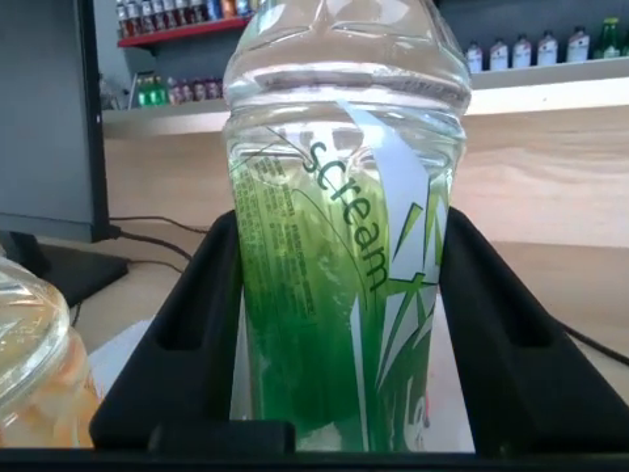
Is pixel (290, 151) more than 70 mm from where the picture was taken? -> Yes
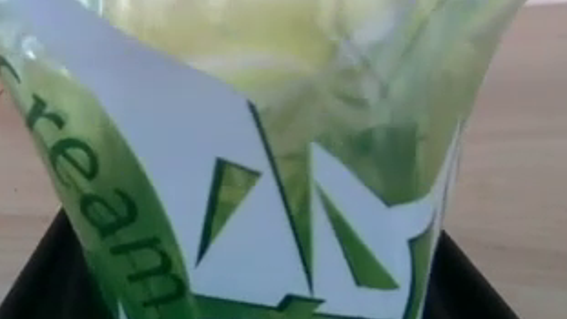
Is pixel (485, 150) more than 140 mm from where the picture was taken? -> Yes
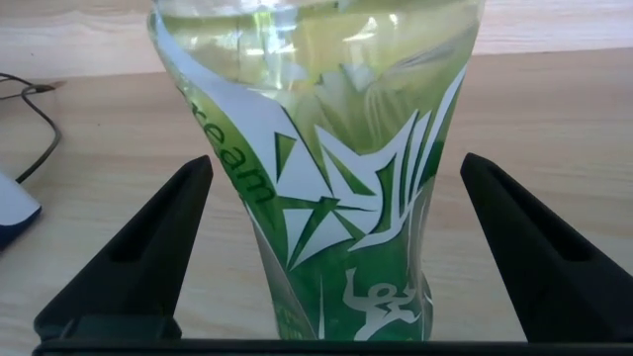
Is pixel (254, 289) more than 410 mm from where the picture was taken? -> No
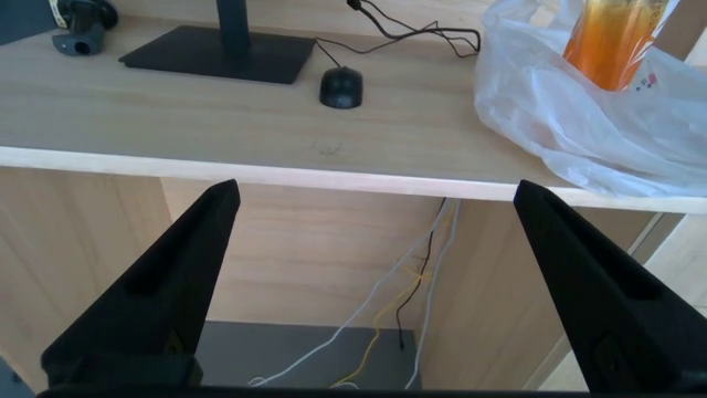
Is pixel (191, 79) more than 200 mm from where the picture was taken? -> Yes
